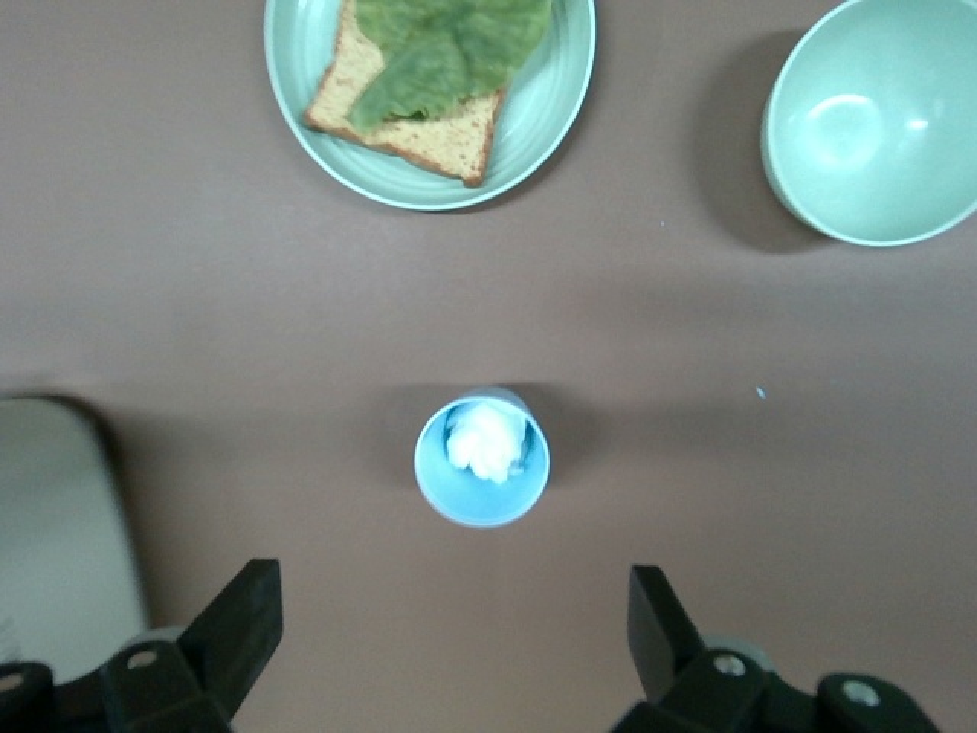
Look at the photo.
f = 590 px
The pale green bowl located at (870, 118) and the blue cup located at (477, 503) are 337 millimeters apart.
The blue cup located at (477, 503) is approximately 85 millimeters in width.
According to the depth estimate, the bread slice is 362 millimeters from the camera.
